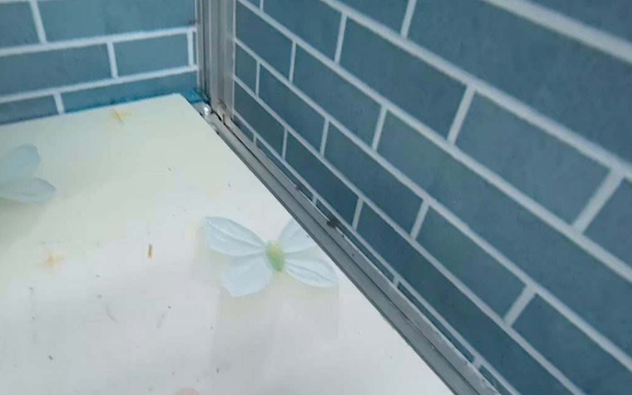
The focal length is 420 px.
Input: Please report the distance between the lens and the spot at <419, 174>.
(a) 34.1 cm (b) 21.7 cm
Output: (a) 34.1 cm
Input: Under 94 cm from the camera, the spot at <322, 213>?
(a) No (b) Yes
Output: (b) Yes
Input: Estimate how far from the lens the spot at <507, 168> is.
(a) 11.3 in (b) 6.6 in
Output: (a) 11.3 in
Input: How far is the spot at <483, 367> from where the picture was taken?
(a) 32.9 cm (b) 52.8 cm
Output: (a) 32.9 cm
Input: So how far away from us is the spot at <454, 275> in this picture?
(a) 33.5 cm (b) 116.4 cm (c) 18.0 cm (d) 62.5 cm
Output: (a) 33.5 cm
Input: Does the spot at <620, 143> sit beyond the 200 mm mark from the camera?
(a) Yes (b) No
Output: (a) Yes
